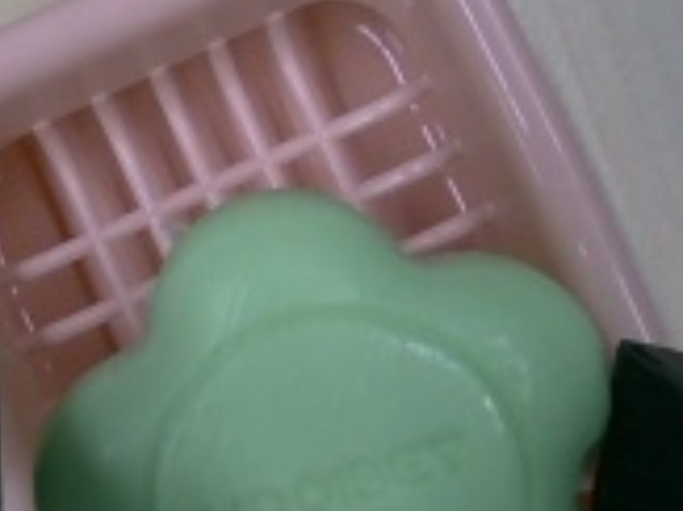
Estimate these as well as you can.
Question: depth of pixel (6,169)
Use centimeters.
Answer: Roughly 12.5 cm.

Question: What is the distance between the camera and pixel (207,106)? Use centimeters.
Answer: About 13.2 cm.

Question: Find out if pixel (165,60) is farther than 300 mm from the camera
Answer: No

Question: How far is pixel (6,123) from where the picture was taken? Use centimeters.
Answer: Somewhere near 11.4 cm.

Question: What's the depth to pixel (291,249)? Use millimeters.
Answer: 96 mm, roughly.

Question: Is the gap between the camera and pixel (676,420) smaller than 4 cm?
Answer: No

